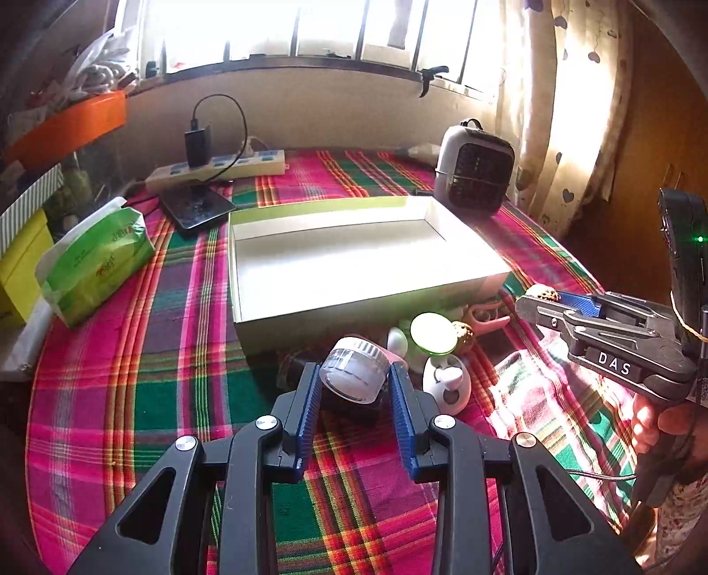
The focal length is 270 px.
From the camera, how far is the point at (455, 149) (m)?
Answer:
That's 0.304 m.
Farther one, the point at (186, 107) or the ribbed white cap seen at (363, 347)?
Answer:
It's the point at (186, 107).
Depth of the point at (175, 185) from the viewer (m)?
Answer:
Looks like 0.347 m.
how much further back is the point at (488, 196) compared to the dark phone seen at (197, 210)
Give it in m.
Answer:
It's 0.056 m farther away.
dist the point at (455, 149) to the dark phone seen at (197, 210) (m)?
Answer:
approx 0.343 m
